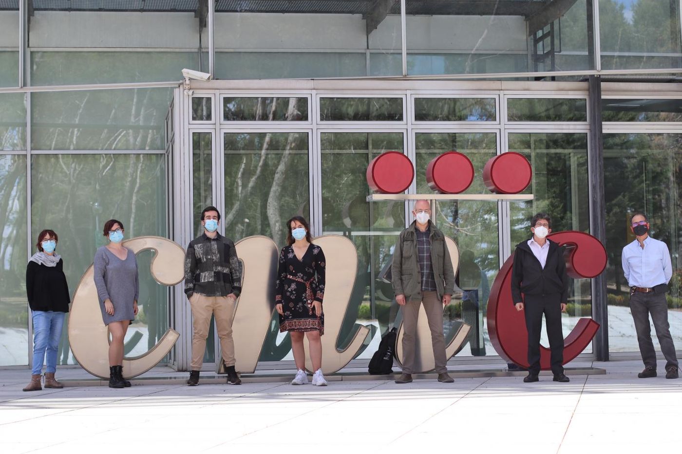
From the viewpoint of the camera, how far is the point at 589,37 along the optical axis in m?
11.0

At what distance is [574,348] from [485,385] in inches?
53.7

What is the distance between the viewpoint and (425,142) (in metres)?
10.8

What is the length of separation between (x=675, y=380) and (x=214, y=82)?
6.23 metres

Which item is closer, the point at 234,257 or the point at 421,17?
the point at 234,257

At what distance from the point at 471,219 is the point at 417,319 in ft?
8.36

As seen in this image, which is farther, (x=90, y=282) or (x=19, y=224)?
(x=19, y=224)

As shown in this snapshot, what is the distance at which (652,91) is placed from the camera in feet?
37.0

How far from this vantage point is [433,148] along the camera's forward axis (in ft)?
35.6

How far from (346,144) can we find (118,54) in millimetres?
3311

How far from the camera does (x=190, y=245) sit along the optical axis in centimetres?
867

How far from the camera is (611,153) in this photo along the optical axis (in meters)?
11.3

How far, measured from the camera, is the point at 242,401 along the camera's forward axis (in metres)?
7.05

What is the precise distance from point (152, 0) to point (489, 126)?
15.2 feet

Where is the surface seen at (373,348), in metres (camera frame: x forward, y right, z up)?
(10.61, 0.41, -1.51)

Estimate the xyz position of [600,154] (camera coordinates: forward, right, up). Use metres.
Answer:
(10.98, 3.35, 0.94)

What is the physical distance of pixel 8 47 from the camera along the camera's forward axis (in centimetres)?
1122

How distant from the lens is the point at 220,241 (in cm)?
868

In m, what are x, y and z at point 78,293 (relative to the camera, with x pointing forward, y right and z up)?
(9.08, -2.80, -0.71)

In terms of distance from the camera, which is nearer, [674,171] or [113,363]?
[113,363]

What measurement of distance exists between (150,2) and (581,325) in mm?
6697
